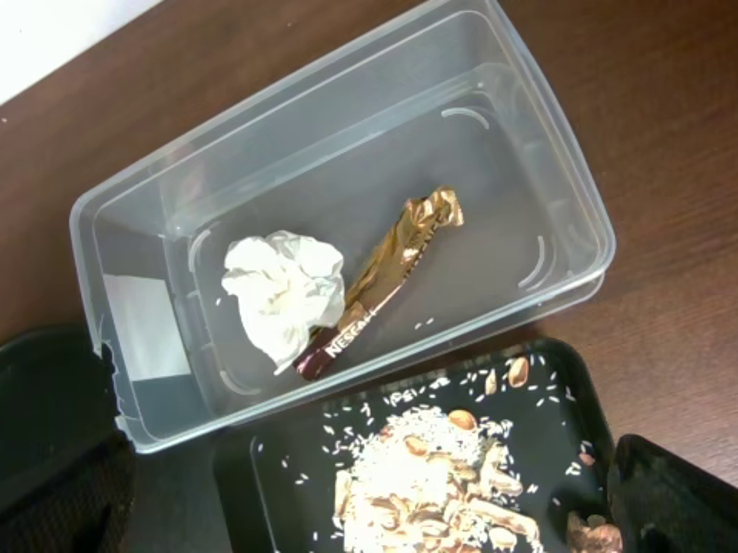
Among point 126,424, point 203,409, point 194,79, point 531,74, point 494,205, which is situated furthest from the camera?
point 194,79

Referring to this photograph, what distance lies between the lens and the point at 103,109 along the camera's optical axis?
491mm

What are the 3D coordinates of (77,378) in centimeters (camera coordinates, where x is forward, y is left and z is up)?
(45.4, 26.6, -9.4)

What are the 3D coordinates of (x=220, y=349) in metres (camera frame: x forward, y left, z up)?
(0.415, 0.123, -0.061)

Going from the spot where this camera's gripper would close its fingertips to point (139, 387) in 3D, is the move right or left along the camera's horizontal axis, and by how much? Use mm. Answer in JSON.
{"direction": "left", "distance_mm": 154}

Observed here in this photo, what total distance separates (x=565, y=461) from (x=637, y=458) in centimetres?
27.6

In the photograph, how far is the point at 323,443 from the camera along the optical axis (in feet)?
1.255

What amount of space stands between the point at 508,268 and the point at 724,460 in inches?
7.03

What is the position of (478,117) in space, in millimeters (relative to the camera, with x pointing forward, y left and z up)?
(376, -83, 120)

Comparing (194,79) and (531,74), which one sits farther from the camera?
(194,79)

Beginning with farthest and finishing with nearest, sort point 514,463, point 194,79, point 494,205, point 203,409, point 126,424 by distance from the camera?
point 194,79
point 203,409
point 494,205
point 514,463
point 126,424

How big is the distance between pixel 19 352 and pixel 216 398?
0.215 metres

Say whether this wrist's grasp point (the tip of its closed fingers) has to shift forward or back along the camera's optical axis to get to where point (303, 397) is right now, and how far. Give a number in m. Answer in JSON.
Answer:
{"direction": "forward", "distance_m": 0.228}

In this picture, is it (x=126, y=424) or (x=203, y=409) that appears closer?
(x=126, y=424)

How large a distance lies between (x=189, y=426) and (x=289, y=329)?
103 mm

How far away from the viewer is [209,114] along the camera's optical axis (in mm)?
453

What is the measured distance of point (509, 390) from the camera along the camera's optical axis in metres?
0.348

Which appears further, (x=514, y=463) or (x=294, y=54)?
(x=294, y=54)

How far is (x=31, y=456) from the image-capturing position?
461 mm

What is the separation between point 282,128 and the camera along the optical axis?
356mm

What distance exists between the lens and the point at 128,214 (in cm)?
37.3

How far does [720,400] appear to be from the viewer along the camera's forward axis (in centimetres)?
31.2

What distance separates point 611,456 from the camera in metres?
0.315

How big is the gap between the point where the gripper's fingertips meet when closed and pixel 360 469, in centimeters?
29.7

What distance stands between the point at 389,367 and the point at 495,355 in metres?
0.076

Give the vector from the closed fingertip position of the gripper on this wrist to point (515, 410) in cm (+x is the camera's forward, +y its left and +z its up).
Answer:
(25.0, -10.2, -5.8)

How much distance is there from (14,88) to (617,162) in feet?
1.934
